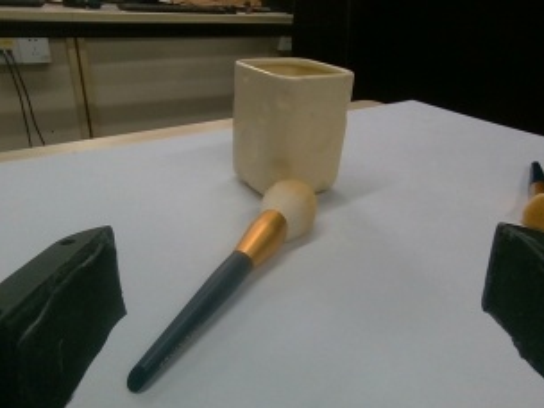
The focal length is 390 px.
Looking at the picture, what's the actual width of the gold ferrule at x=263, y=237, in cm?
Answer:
2.3
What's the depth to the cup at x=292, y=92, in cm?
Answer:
29.0
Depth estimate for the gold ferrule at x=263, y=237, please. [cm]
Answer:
25.6
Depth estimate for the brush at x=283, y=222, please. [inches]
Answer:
10.7
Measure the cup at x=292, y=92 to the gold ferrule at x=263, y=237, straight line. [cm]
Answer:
11.4
